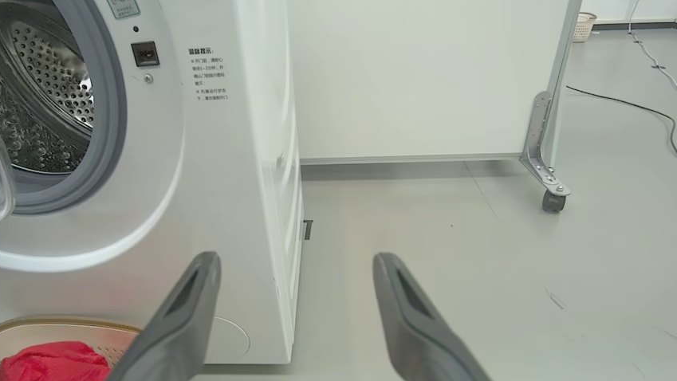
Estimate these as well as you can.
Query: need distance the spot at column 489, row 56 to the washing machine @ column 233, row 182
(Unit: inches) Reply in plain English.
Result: Straight-line distance, the spot at column 489, row 56 to the washing machine @ column 233, row 182: 30.6 inches.
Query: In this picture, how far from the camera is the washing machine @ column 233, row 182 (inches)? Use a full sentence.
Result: The washing machine @ column 233, row 182 appears at a camera distance of 16.1 inches.
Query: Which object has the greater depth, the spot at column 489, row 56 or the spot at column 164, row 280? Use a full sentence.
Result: Ranking the spot at column 489, row 56 and the spot at column 164, row 280 by depth, the farther comes out as the spot at column 489, row 56.
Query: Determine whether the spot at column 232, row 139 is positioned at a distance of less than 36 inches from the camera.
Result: Yep
